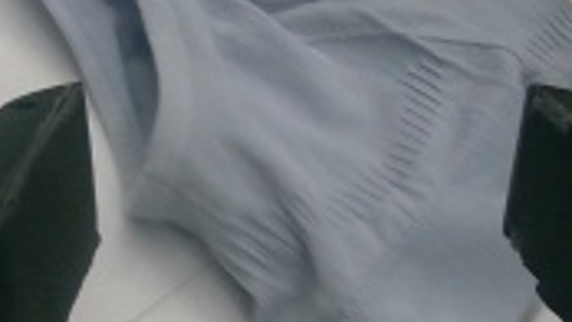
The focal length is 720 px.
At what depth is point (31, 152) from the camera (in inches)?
3.42

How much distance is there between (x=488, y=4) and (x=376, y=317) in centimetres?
22.4

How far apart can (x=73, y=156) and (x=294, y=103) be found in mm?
227

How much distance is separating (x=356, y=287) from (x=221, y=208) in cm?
5.9

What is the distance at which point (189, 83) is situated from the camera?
29.5 cm

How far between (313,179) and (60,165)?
202 mm

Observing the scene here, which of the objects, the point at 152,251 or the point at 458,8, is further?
the point at 458,8

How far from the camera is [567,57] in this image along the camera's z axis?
1.330ft

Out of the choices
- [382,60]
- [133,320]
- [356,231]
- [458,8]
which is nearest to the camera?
[133,320]

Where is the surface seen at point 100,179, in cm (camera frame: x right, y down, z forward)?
(-7.6, 0.8, 29.0)

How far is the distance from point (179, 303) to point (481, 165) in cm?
15.6

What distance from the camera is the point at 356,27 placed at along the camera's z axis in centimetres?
36.8

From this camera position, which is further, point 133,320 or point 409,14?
point 409,14

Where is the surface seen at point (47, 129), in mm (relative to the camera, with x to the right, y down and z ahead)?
(-31, -4, 93)

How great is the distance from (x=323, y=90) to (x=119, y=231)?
0.114m

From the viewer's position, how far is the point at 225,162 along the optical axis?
0.924 ft

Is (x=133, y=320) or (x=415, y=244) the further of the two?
(x=415, y=244)

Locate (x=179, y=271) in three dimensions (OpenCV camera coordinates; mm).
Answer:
(-41, 43, 272)

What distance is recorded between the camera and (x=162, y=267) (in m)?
0.270

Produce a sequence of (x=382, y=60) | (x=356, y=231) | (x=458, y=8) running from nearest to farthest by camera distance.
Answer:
1. (x=356, y=231)
2. (x=382, y=60)
3. (x=458, y=8)

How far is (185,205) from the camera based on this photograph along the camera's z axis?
274 millimetres

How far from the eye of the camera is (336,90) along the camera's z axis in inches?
13.06

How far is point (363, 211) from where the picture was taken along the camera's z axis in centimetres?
29.4
